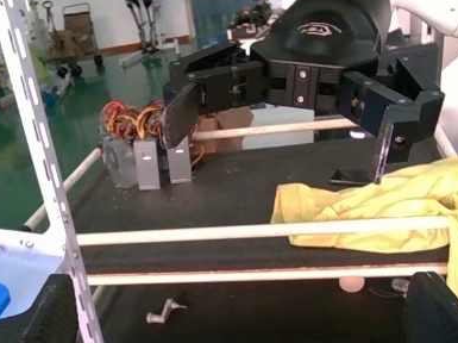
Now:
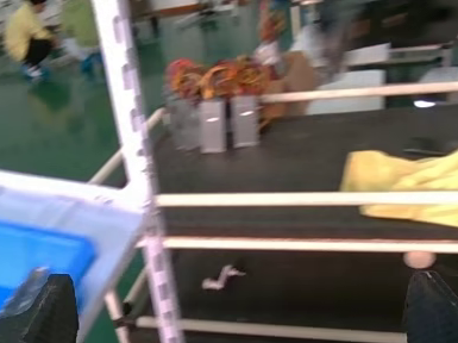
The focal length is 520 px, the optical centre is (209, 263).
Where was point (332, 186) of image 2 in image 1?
[262, 218]
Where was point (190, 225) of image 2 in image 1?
[127, 262]
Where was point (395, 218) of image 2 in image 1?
[320, 247]
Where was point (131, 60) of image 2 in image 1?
[39, 114]
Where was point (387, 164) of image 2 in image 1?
[311, 196]
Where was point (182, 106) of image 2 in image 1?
[118, 146]
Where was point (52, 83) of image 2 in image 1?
out of view
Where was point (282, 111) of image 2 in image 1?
[216, 147]
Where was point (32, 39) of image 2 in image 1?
out of view
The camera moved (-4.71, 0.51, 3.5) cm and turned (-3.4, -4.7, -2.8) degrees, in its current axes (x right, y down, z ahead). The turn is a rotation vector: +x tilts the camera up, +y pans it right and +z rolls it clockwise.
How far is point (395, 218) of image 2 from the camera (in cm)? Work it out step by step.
Same point in image 1: (320, 247)
Lens distortion: small
Without the rotation = (320, 247) rotated by (3.4, 4.7, 2.8) degrees = (367, 222)
Disparity in x = 367 - 395 = -28 px
Pixels from centre = 367 - 209 = 158 px
Depth = (focal length * move right - pixels from centre * move ahead) / disparity = (520 * (-4.71) - 158 * 3.5) / (-28) = (-2449.2 - 553) / (-28) = -3002.2 / (-28) = 107.2 cm
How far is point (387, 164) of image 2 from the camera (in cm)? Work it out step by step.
Same point in image 1: (311, 196)
Lens distortion: small
Without the rotation = (311, 196) rotated by (3.4, 4.7, 2.8) degrees = (361, 169)
Disparity in x = 361 - 387 = -26 px
Pixels from centre = 361 - 209 = 152 px
Depth = (focal length * move right - pixels from centre * move ahead) / disparity = (520 * (-4.71) - 152 * 3.5) / (-26) = (-2449.2 - 532) / (-26) = -2981.2 / (-26) = 114.7 cm
